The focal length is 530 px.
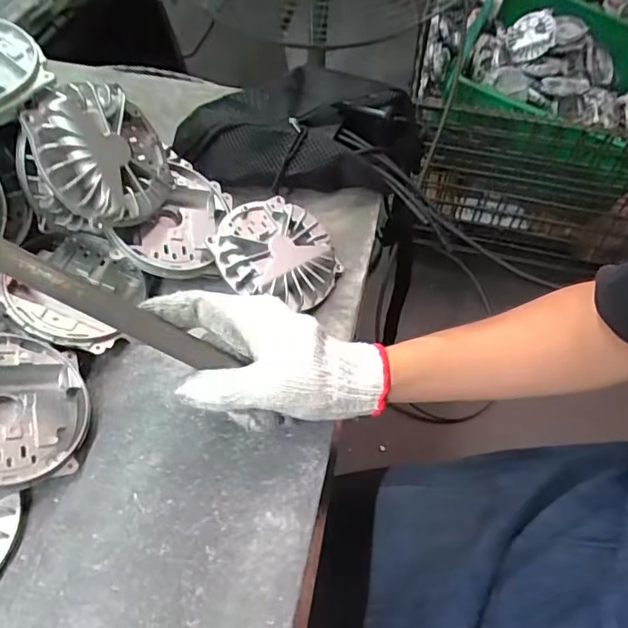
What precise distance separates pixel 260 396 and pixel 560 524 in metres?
0.296

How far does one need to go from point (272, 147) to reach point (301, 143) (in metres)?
0.030

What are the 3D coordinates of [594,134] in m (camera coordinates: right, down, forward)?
(0.621, -0.398, 1.166)

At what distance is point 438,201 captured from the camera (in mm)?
1428

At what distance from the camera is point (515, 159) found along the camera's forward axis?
127.9cm

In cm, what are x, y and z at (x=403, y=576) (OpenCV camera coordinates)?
(8.2, 24.2, 48.5)

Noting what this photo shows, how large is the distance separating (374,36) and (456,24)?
32.61 inches

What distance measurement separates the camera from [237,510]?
37.1cm

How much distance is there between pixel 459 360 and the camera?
15.43 inches

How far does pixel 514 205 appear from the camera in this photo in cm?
138.8

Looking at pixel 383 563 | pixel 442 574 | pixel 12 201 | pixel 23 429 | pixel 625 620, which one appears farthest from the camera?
pixel 383 563

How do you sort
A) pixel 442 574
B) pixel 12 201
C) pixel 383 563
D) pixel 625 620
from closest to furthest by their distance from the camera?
pixel 625 620 < pixel 12 201 < pixel 442 574 < pixel 383 563

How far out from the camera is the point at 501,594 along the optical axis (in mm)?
434

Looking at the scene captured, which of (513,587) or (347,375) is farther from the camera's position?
(513,587)

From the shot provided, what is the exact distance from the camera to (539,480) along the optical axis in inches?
18.46

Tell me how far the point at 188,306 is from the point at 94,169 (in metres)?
0.136

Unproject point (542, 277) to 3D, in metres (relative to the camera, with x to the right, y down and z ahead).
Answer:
(0.615, -0.100, 1.420)

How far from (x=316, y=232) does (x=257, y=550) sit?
271 mm

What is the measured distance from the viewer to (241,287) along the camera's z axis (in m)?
0.438

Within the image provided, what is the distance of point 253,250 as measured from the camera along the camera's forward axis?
447 millimetres

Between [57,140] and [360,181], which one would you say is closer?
[57,140]

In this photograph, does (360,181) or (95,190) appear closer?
(95,190)

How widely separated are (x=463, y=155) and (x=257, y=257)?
1002 millimetres
